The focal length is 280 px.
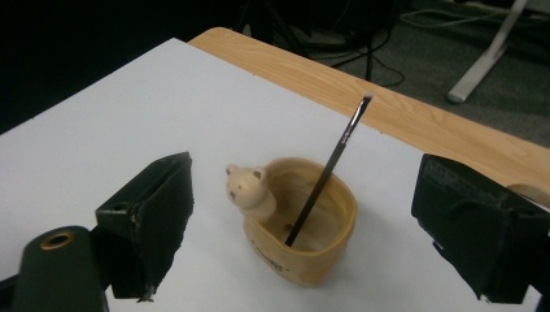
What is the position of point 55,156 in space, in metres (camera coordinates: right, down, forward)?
(-0.270, 0.000, 0.345)

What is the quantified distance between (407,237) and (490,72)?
4.735ft

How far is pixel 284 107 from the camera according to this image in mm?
360

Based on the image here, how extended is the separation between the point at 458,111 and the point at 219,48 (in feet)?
3.58

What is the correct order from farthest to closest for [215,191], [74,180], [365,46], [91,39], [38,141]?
[365,46] → [91,39] → [38,141] → [74,180] → [215,191]

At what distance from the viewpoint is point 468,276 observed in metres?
0.07

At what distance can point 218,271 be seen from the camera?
24.0cm

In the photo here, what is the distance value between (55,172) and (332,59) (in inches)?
54.89

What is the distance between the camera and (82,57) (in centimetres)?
92.3

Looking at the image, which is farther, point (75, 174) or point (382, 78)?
point (382, 78)

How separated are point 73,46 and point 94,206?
849 mm

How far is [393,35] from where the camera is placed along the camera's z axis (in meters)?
1.55

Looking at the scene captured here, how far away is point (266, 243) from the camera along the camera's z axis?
0.603 ft

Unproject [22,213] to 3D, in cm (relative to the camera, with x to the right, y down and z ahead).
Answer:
(-26.6, 6.1, 29.6)

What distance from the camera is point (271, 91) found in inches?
15.06

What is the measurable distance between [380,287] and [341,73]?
0.31m

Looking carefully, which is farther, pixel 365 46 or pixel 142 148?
pixel 365 46

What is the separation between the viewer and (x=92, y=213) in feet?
0.94

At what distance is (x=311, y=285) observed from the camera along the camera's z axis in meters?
0.21

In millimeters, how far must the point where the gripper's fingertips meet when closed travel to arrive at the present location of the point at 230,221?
172

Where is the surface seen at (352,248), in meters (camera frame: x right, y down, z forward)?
(0.067, 0.079, 0.240)

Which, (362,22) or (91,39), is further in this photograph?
(362,22)

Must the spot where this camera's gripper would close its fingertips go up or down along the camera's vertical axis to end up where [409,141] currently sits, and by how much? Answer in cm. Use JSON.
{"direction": "up", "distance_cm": 2.7}

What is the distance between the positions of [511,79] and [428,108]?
1260mm

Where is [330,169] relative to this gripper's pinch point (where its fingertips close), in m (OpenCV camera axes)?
(0.030, 0.001, 0.085)

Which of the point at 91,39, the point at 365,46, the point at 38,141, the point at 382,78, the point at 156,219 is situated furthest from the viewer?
the point at 365,46

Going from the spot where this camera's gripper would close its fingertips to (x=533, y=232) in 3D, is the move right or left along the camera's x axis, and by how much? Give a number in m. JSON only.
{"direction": "right", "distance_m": 0.047}
